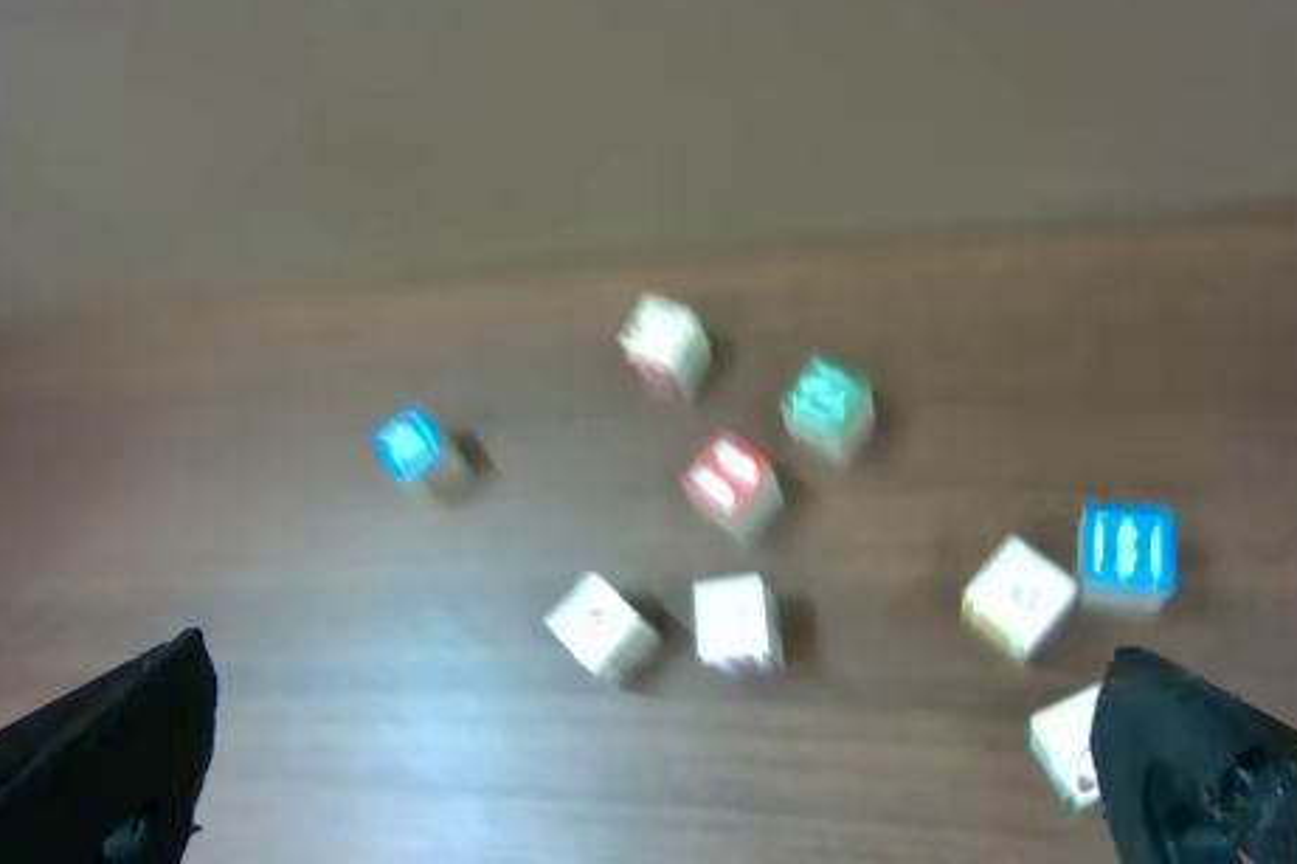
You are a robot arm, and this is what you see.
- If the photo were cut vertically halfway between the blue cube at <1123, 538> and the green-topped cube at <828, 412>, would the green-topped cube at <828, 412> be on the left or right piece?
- Left.
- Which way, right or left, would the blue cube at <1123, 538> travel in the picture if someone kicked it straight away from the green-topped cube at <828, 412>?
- Right.
